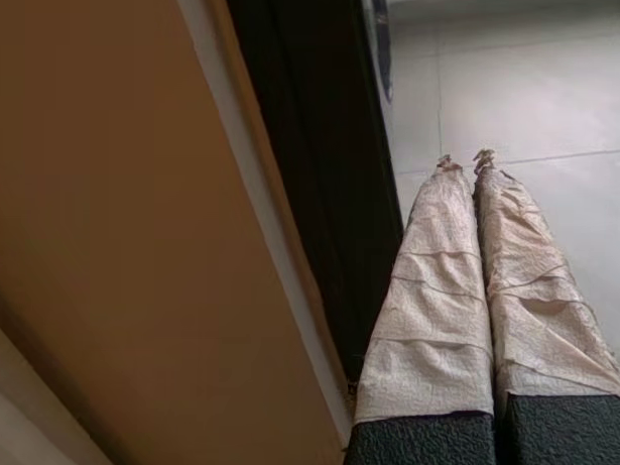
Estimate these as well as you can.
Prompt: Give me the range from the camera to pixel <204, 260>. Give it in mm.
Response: The distance from the camera to pixel <204, 260> is 788 mm.

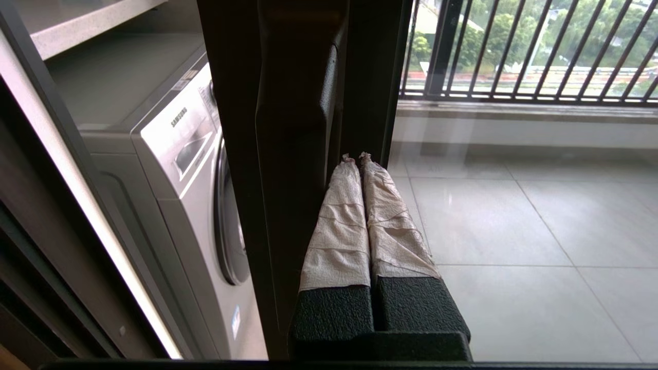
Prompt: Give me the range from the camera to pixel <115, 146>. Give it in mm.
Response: The distance from the camera to pixel <115, 146> is 505 mm.

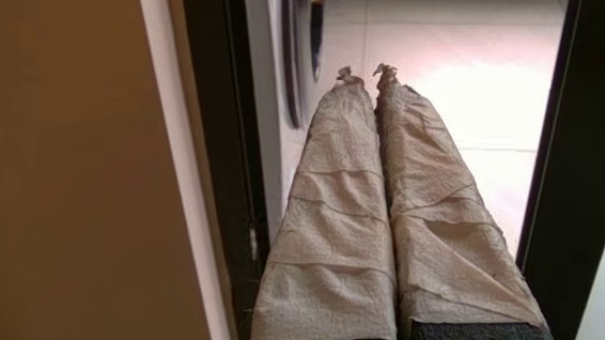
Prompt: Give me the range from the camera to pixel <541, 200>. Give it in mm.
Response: The distance from the camera to pixel <541, 200> is 795 mm.

